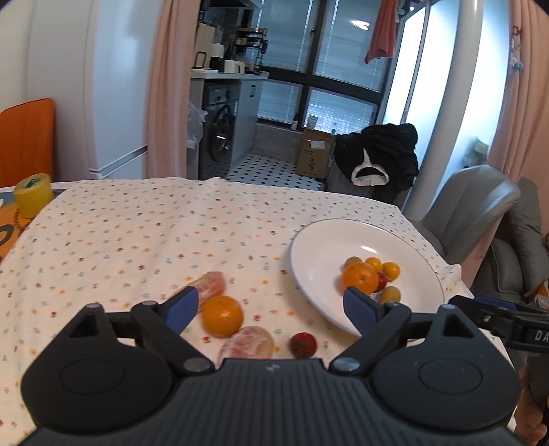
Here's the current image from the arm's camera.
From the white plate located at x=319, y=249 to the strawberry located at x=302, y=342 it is 6 inches.
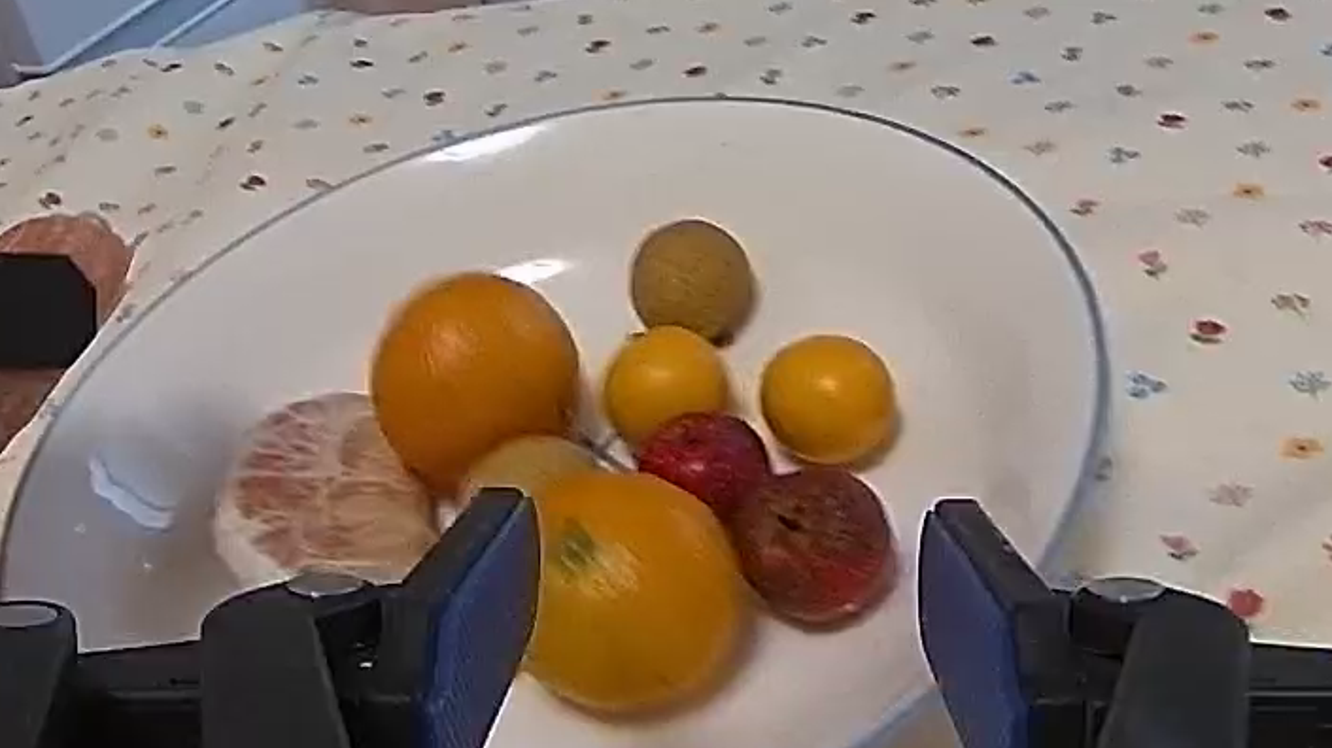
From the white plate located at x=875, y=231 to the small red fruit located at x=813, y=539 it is 3 inches.
